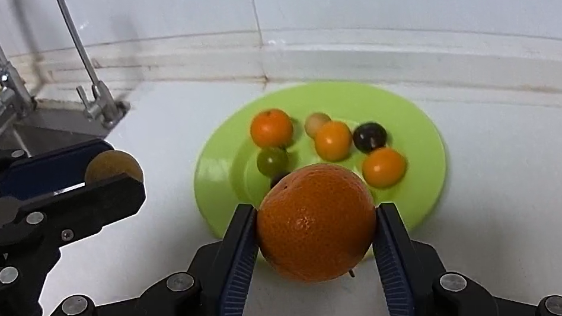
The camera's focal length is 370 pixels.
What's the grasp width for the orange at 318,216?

3.7 cm, roughly.

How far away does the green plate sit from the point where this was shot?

31.6 cm.

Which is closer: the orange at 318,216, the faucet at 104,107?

Should be the orange.

